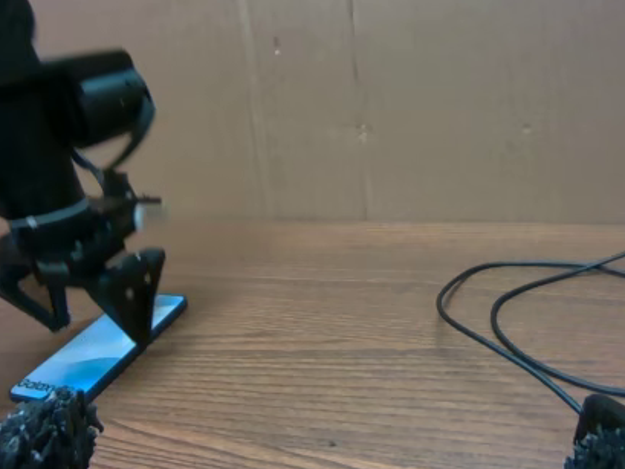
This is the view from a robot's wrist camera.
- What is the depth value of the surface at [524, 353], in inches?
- About 14.7 in from the camera.
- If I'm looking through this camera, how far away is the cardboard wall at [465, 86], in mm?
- It's 552 mm away.
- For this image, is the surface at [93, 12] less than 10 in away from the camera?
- no
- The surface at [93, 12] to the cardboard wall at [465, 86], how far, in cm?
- It's about 49.6 cm.
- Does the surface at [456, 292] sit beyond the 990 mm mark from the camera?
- no
